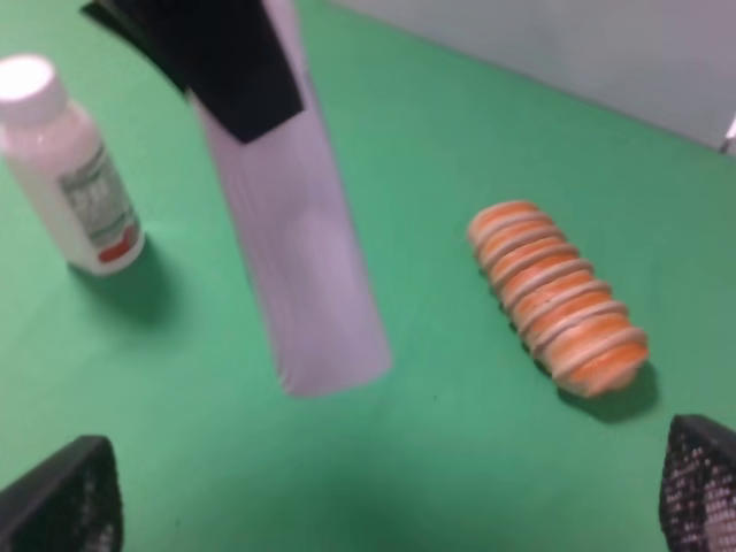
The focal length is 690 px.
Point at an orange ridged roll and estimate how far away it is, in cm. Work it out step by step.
Location: (568, 319)
Edges: (481, 211), (624, 385)
Size in pixels = sqrt((624 - 481)^2 + (385 - 211)^2) = 225 px
Physical size ≈ 13.9 cm
Depth = focal length * physical size / size in pixels = 690 * 13.9 / 225 = 42.6 cm
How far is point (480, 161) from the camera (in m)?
0.539
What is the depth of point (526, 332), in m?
0.418
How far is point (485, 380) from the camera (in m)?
0.424
